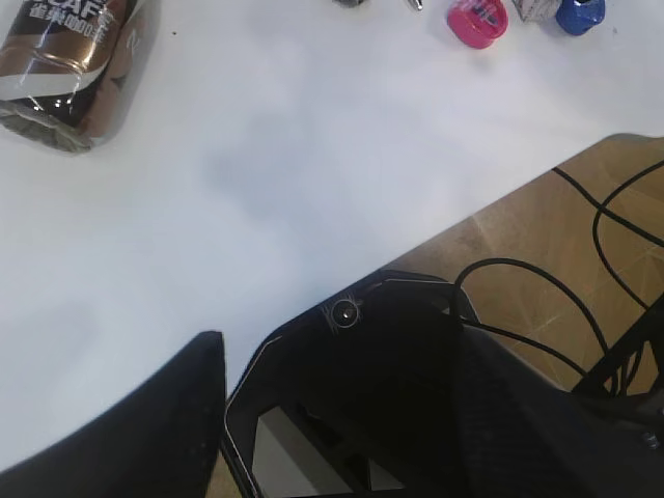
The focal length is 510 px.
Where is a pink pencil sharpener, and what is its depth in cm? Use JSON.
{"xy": [478, 21], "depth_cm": 37.0}
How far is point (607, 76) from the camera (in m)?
0.418
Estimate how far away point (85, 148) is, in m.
0.280
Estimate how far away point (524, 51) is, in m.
0.399
